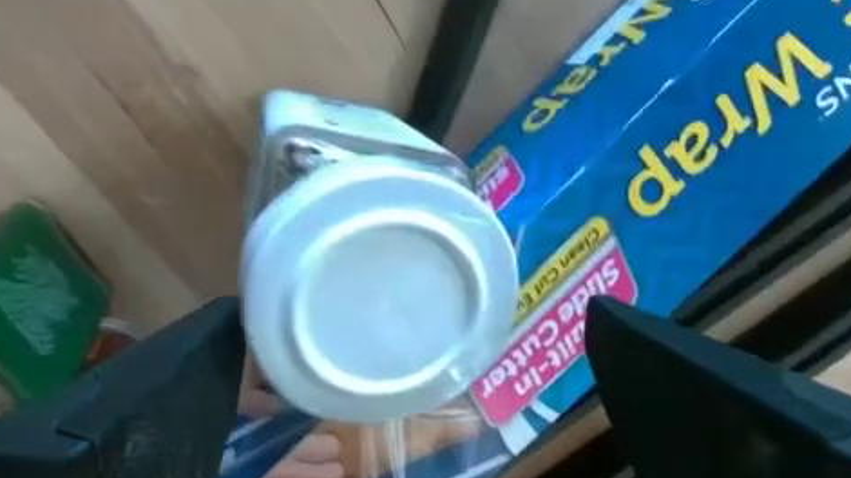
[INFO] the white cap @ (379, 268) width: 45 mm
